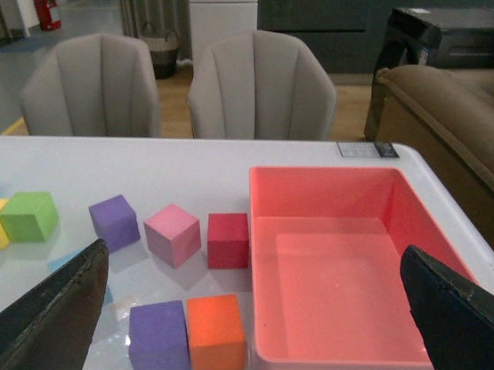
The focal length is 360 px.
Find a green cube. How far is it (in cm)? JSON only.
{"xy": [28, 218], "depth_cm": 56.6}
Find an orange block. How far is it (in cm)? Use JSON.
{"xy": [218, 345], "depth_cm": 38.0}
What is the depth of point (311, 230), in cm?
60.9
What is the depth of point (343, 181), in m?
0.593
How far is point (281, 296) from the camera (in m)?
0.496
